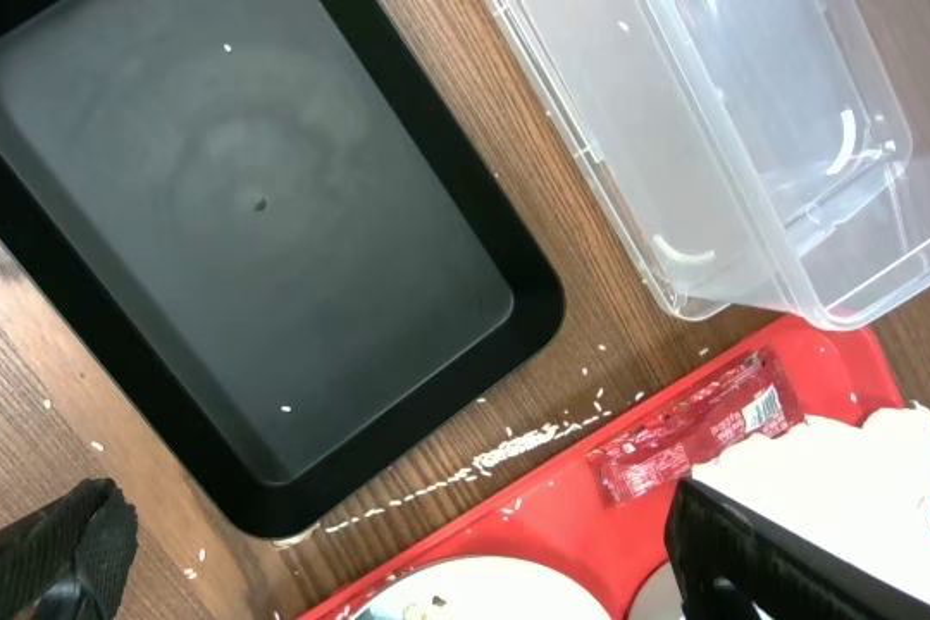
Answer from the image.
(1) If the red wrapper were removed, would the number of items to the left of the gripper, from the camera's view, go down?
Solution: no
(2) Which border of the frame, left or right, lies furthest from the red wrapper?
Solution: left
